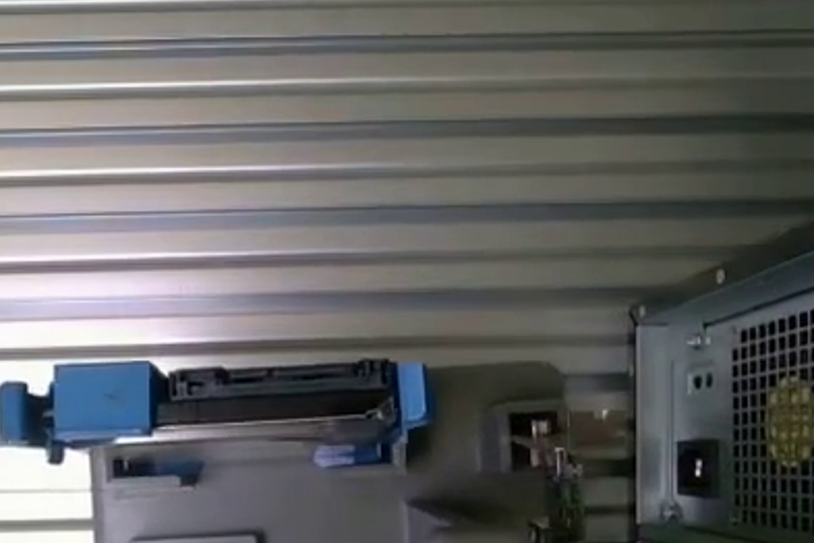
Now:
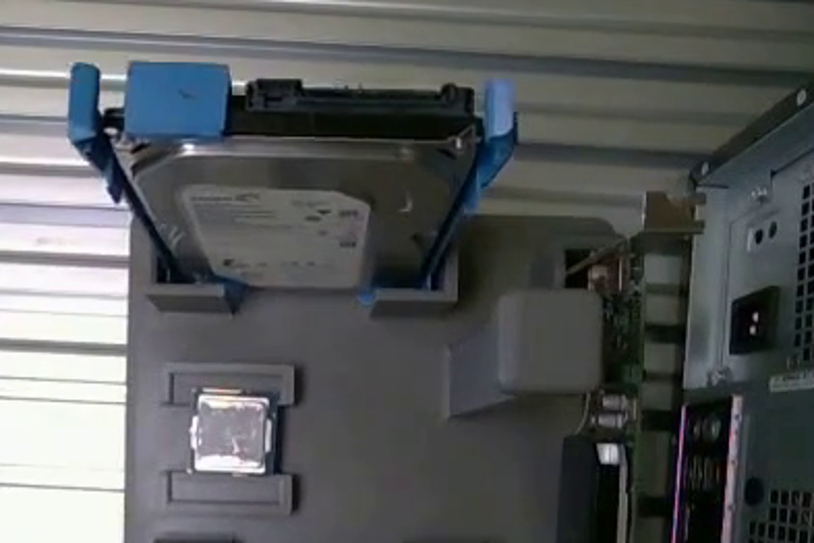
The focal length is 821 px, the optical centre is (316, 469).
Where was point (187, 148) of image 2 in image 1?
[118, 439]
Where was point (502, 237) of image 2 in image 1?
[450, 389]
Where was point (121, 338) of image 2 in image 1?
[86, 513]
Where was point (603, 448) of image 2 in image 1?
out of view
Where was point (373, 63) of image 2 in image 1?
[312, 224]
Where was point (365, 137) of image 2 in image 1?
[287, 415]
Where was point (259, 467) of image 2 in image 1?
out of view
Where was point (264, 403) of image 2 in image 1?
out of view
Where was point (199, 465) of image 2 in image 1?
out of view
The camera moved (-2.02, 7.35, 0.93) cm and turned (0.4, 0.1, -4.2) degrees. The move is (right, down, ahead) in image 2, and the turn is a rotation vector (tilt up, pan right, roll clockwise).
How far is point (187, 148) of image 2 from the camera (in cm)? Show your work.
Match in image 1: (118, 439)
Lens distortion: small
With the camera's turn undone = (118, 439) rotated by (-0.4, -0.1, 4.2) degrees = (119, 430)
Disparity in y = 430 - 148 = 282 px
Pixels from centre = 430 - 469 = -39 px
Depth = (focal length * move down - pixels from centre * move ahead) / disparity = (821 * 7.35 - (-39) * 0.93) / 282 = (6034.35 - (-36.27)) / 282 = 6070.62 / 282 = 21.5 cm
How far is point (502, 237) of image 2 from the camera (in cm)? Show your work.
Match in image 1: (450, 389)
Lens distortion: small
With the camera's turn undone = (450, 389) rotated by (-0.4, -0.1, 4.2) degrees = (454, 405)
Disparity in y = 405 - 237 = 168 px
Pixels from centre = 405 - 469 = -64 px
Depth = (focal length * move down - pixels from centre * move ahead) / disparity = (821 * 7.35 - (-64) * 0.93) / 168 = (6034.35 - (-59.52)) / 168 = 6093.87 / 168 = 36.3 cm
